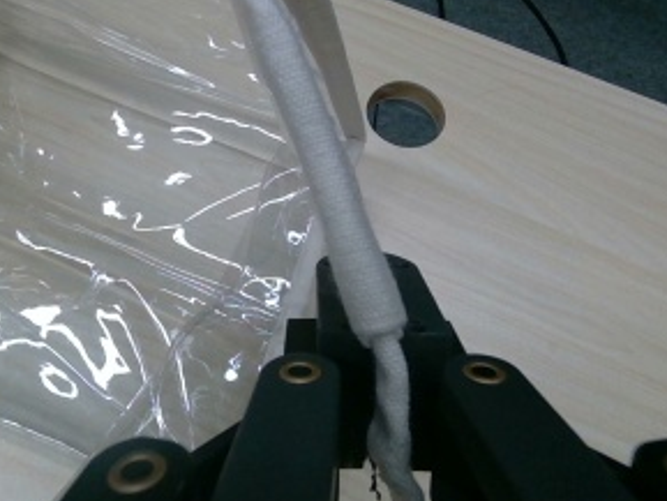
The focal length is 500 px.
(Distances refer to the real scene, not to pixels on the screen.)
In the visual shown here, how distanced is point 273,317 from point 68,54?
0.21m

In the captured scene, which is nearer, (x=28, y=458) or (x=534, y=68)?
(x=28, y=458)

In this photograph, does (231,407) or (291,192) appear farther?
(291,192)

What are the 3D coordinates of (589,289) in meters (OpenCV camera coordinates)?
(0.142, 0.022, 0.282)

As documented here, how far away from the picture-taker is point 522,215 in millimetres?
294

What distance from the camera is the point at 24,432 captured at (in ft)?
0.75

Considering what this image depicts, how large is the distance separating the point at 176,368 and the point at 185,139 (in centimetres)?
13.1

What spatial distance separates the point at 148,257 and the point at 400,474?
0.705ft

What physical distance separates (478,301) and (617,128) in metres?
0.15

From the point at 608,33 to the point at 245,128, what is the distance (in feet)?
4.00

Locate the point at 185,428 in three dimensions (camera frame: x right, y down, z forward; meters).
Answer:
(-0.071, 0.086, 0.237)

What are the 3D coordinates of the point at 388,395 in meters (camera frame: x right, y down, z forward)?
(0.009, 0.023, 0.080)

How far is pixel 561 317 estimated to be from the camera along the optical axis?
27.5 centimetres

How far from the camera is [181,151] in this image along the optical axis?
0.943ft

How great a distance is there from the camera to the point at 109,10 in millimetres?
319

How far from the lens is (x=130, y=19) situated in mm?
317

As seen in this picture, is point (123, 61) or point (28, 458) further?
point (123, 61)

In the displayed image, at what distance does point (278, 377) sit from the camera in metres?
0.07

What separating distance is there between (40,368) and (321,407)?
0.23 m

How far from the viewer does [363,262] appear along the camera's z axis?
3.17 inches

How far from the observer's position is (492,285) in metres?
0.28

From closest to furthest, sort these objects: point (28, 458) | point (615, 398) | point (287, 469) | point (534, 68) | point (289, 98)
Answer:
point (287, 469) → point (289, 98) → point (28, 458) → point (615, 398) → point (534, 68)

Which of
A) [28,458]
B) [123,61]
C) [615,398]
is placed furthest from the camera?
[123,61]
